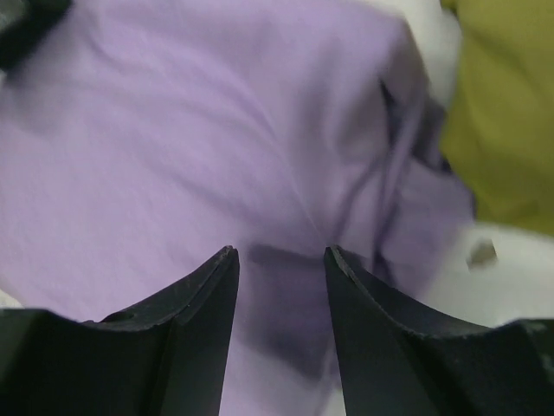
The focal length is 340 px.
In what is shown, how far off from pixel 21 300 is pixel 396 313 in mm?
253

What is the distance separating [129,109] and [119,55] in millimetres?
29

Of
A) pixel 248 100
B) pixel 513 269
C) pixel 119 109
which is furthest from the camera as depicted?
pixel 119 109

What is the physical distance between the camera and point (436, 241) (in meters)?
0.13

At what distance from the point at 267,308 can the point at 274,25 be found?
125mm

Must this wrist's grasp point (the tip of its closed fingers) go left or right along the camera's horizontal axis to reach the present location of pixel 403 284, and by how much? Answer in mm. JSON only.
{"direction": "right", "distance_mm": 51}

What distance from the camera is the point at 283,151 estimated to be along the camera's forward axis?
14.6 cm

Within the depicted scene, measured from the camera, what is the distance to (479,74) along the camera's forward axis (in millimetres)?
78

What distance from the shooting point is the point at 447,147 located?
9.3 cm

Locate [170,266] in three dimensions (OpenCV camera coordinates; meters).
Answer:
(-0.060, 0.028, 0.179)

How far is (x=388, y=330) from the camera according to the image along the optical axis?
0.213ft

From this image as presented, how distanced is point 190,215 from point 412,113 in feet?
0.37

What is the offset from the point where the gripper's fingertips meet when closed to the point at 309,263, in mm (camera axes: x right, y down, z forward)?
(13, 4, 3)

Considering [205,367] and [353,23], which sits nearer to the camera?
[205,367]

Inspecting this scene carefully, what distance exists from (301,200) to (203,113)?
0.07 metres

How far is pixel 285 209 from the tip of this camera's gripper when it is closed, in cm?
2.0

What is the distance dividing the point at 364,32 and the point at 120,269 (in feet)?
0.56

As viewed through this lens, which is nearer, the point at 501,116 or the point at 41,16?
the point at 501,116

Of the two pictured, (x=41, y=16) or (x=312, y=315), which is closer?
(x=312, y=315)

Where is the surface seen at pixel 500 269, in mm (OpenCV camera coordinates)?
(82, 21, 128)

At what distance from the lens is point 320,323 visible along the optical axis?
0.16 metres

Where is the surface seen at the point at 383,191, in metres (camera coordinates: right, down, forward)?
(0.039, -0.009, 0.133)

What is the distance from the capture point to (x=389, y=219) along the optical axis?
0.14 meters

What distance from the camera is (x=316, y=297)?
0.511ft

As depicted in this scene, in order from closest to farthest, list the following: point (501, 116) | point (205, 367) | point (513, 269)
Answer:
point (501, 116) < point (205, 367) < point (513, 269)

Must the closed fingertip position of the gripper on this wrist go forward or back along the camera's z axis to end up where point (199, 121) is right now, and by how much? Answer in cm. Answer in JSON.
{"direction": "forward", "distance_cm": 1.9}

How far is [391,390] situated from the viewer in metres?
0.06
